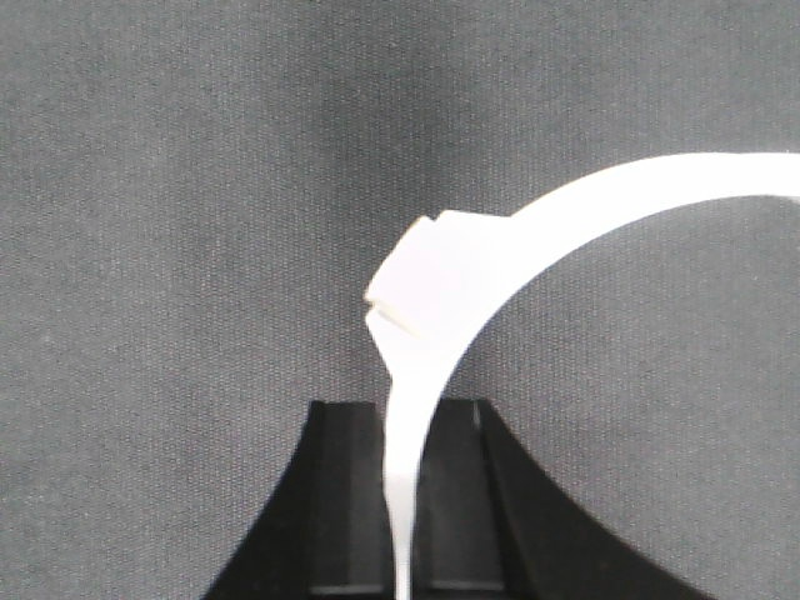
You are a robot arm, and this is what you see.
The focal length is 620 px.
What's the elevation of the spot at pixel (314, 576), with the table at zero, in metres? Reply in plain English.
It's 0.193 metres up.

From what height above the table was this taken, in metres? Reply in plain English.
The camera is at 0.268 metres.

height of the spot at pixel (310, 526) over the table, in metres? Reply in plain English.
Its height is 0.185 metres.

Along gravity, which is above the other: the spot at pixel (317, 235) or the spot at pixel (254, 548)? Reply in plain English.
It's the spot at pixel (254, 548).

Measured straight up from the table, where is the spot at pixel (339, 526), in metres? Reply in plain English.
It's 0.184 metres up.

